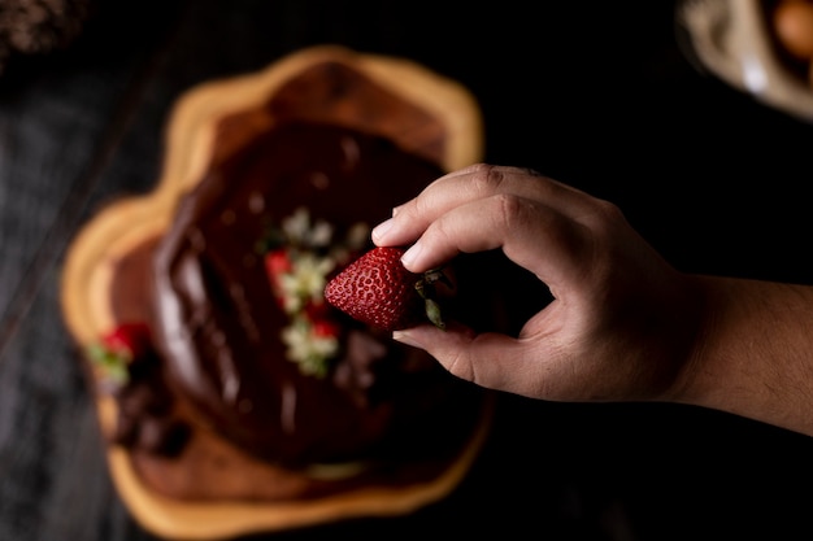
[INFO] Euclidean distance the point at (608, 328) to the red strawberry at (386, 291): 95 mm
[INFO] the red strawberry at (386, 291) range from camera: 474 mm
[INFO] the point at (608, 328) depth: 499 mm
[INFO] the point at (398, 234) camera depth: 468 mm
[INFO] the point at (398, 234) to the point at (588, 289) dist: 79 mm
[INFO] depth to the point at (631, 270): 489 mm
